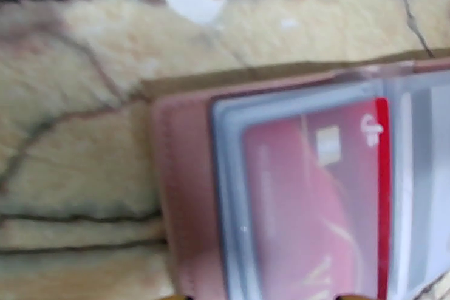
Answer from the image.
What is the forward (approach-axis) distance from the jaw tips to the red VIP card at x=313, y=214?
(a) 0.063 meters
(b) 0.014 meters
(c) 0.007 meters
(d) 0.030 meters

(d)

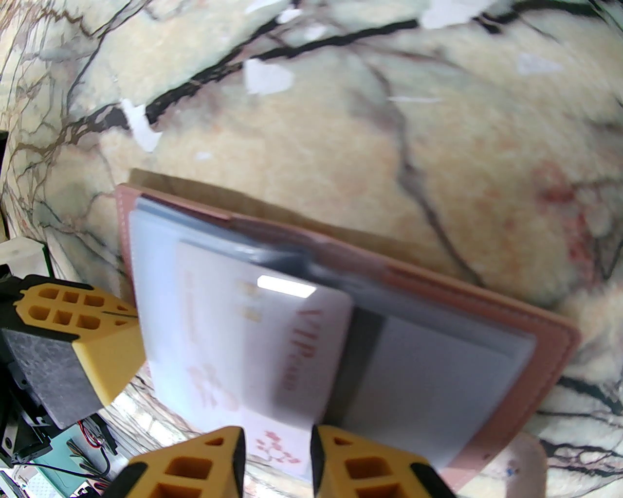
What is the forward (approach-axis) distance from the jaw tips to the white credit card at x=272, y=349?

0.011 meters

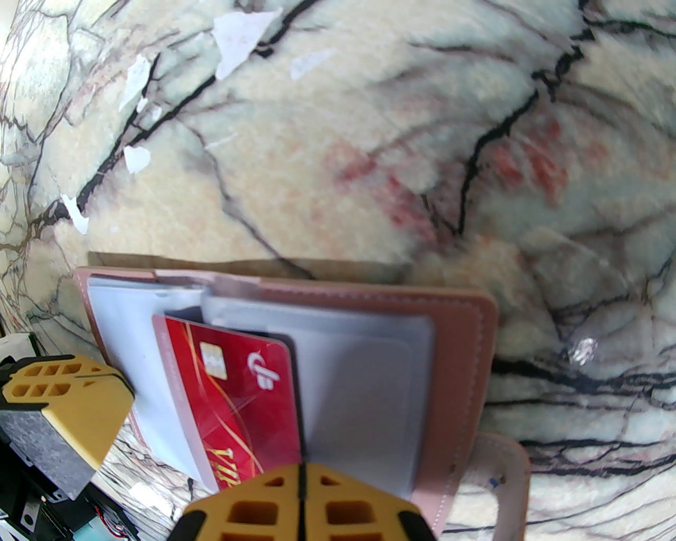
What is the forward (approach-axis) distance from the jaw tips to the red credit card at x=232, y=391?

0.016 meters

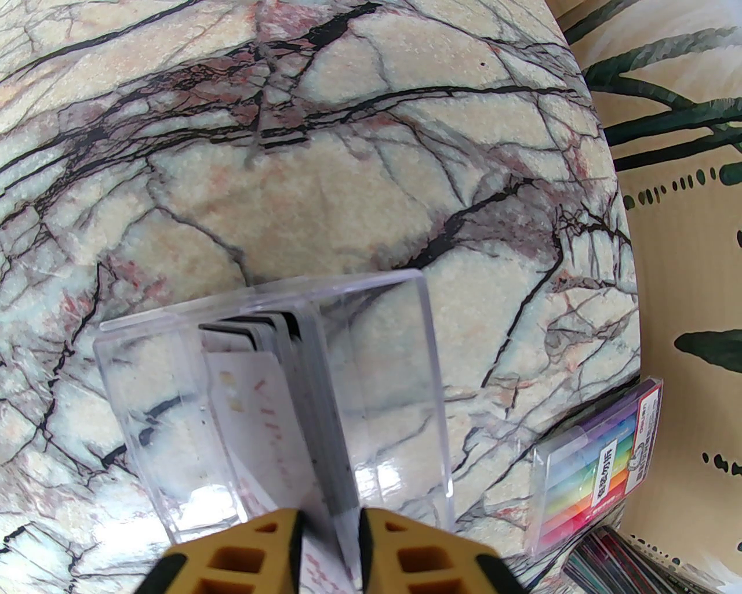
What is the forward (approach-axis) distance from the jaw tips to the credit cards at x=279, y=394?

0.008 meters

